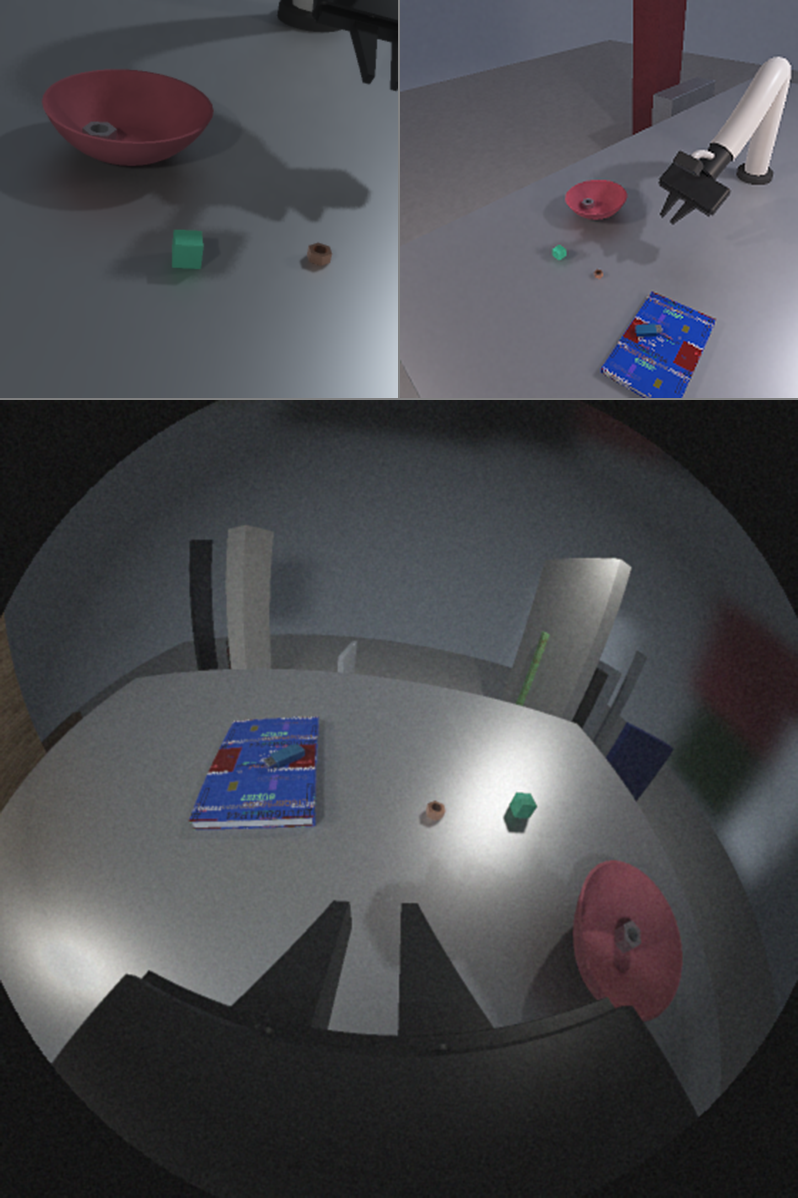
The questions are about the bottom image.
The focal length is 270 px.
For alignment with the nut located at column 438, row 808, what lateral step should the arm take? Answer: 43 mm to the right
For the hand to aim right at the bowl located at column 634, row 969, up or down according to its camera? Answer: Down
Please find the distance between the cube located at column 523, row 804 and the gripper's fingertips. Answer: 214 mm
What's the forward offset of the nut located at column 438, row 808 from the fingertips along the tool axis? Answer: 168 mm
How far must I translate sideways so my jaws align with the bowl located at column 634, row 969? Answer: 223 mm to the right
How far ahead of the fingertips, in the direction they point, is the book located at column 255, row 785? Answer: 143 mm
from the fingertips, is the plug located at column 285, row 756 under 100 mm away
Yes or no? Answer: No
